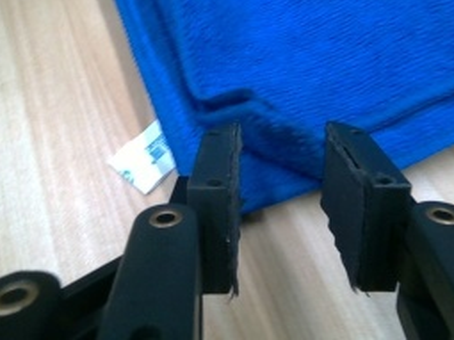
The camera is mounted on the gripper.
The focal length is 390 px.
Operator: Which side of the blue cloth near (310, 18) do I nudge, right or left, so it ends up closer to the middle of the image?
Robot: right
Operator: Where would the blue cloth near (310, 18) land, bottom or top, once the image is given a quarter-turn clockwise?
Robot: bottom
